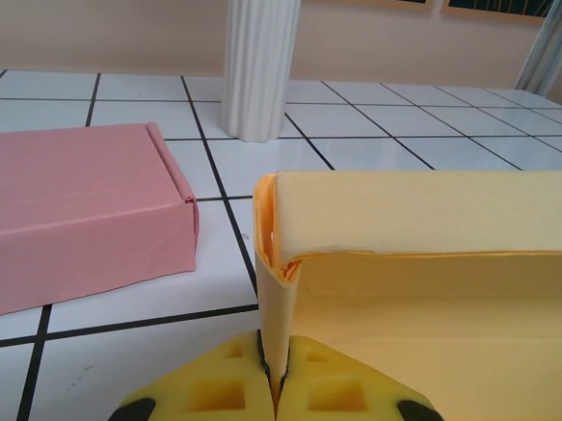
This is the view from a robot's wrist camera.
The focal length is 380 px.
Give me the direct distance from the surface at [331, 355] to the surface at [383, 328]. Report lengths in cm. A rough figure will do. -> 4 centimeters.
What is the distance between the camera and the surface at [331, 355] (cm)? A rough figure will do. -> 8 centimeters.
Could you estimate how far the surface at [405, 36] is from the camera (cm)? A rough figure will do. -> 60 centimeters.
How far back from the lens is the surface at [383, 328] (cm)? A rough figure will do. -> 11 centimeters.
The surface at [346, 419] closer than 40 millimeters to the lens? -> No.
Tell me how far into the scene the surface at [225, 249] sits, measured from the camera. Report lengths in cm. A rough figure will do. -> 22 centimeters.
